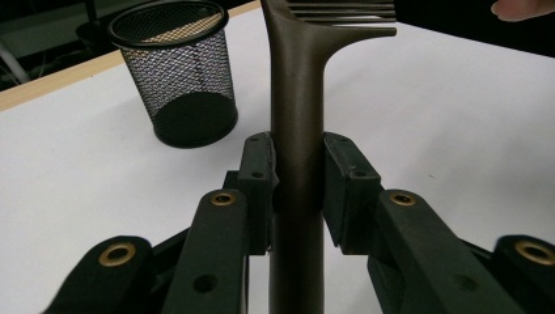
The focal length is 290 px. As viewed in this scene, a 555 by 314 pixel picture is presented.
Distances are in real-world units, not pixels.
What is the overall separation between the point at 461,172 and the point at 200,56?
0.225m

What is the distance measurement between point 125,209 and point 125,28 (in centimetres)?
14.1

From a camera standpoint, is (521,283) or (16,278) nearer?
(521,283)

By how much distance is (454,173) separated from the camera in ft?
0.755

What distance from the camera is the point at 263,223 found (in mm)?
77

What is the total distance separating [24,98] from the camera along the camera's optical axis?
0.362 meters

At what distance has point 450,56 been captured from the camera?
36.4 centimetres

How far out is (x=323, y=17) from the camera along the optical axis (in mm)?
101

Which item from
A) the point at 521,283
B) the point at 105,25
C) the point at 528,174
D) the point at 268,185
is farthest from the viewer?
the point at 105,25

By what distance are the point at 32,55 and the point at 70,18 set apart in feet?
0.820

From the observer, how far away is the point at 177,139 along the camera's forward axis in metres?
0.254

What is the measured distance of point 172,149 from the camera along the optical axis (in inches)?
10.19

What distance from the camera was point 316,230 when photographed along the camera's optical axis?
0.308 feet

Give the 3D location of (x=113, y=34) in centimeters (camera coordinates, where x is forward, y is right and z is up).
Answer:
(20.2, -11.8, 8.8)

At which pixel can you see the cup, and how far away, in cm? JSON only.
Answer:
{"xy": [179, 72], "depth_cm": 20.7}

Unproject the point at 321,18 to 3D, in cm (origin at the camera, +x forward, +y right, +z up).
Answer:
(9.5, 1.5, 4.7)

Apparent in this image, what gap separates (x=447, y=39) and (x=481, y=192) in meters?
0.277

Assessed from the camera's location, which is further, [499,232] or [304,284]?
[499,232]
